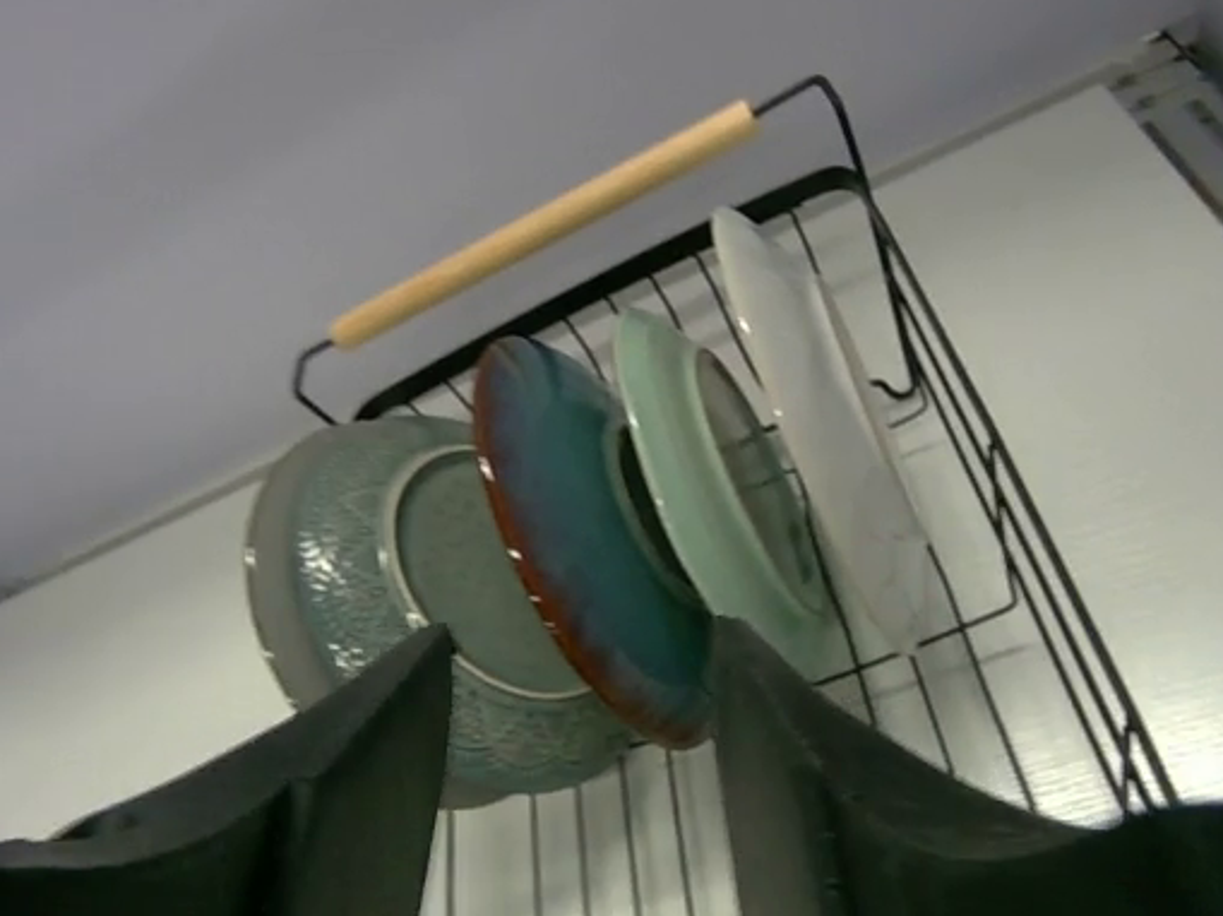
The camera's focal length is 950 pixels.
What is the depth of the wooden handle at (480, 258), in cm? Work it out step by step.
Actual size ≈ 24.6 cm
Opposite edges: (330, 338), (753, 114)
Size in pixels = √((753 − 330)² + (338 − 114)²) = 479 px
Distance from the camera = focal length × actual size / size in pixels = 950 × 24.6 / 479 = 48.8 cm
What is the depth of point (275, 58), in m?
0.602
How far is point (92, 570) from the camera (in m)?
0.867
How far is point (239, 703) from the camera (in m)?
0.670
